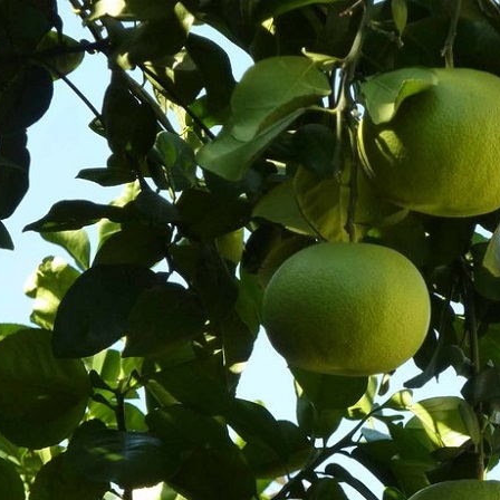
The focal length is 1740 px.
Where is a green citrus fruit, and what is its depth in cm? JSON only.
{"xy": [453, 146], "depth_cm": 138.0}
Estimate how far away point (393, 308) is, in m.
1.412
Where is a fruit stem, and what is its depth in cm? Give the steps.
Location: (474, 357)
Opposite edges: (465, 261), (483, 478)
Size in pixels = √((483 − 465)² + (478 − 261)²) = 218 px
Actual size ≈ 20.8 cm
Depth = focal length × actual size / size in pixels = 1740 × 20.8 / 218 = 166.0 cm
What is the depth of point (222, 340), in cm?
178.1
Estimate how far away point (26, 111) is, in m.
1.818
